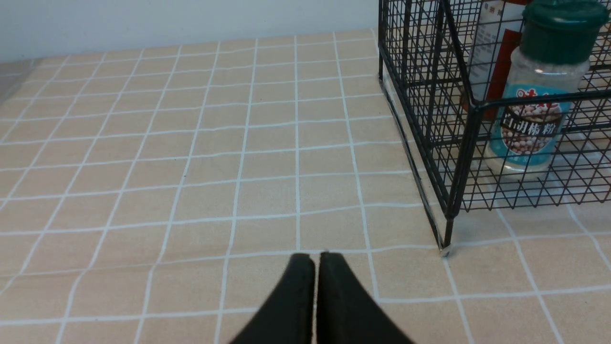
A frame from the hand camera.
Operator: How far does pixel (81, 245) sit from pixel (574, 70)?
A) 77 millimetres B) 37 millimetres C) 160 millimetres D) 333 millimetres
Robot: D
Operator: Which of pixel (206, 246) and pixel (569, 137) is the camera farther from?
A) pixel (206, 246) B) pixel (569, 137)
Robot: B
Operator: How far is pixel (239, 231) from me, looking through this camera?
A) 37 millimetres B) 75 millimetres C) 152 millimetres D) 311 millimetres
Robot: D
Operator: What's the depth of pixel (574, 70) in this frame?
A) 228 millimetres B) 458 millimetres
Robot: A
